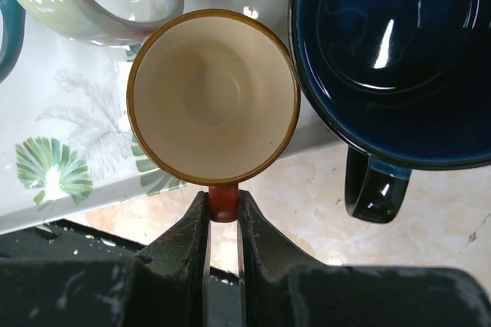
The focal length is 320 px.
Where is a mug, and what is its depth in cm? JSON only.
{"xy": [214, 90], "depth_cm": 13.1}
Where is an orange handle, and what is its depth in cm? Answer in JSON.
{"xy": [222, 194], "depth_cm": 13.0}
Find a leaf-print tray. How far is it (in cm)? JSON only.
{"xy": [34, 158], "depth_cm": 24.6}
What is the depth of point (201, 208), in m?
0.115
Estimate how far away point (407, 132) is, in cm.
11.0
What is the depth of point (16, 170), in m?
0.256
